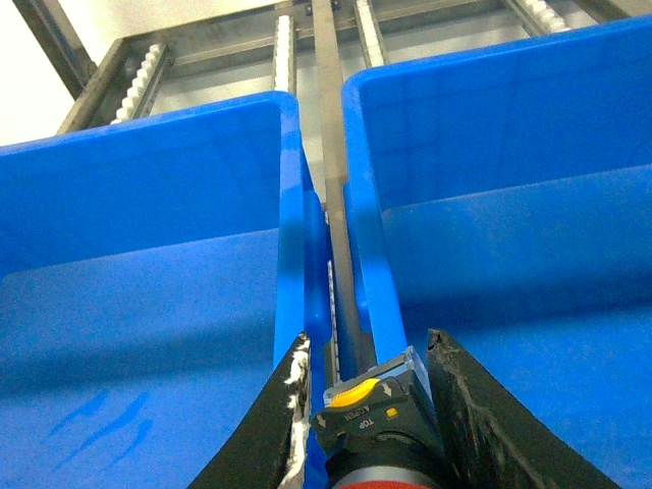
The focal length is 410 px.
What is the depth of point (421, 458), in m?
0.081
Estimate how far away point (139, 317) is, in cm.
42.7
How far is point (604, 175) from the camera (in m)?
0.427
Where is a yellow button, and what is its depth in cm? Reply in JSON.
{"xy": [347, 397], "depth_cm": 9.2}
